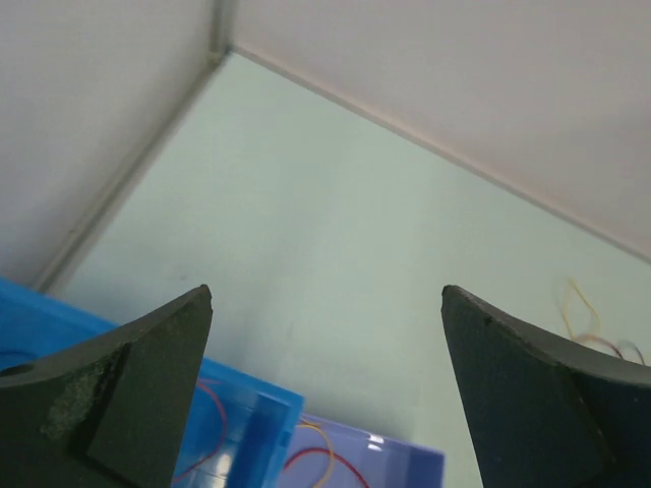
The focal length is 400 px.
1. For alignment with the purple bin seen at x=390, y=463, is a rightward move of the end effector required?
yep
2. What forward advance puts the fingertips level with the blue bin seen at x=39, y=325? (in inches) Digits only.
3.4
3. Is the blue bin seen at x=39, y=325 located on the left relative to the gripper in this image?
yep
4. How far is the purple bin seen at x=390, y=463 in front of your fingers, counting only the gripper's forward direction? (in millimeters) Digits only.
14
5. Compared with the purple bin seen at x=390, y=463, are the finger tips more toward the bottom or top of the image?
top
